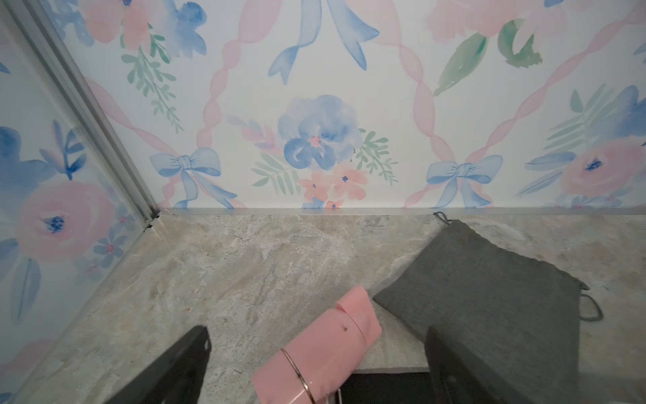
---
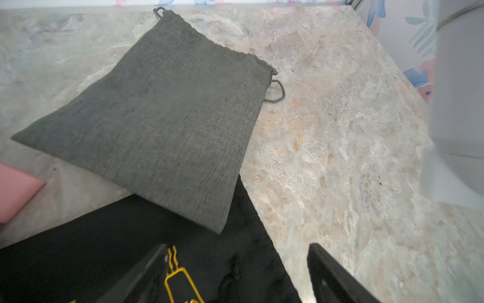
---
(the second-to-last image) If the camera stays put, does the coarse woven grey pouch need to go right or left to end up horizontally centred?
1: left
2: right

1

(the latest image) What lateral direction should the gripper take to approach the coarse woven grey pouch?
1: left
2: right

1

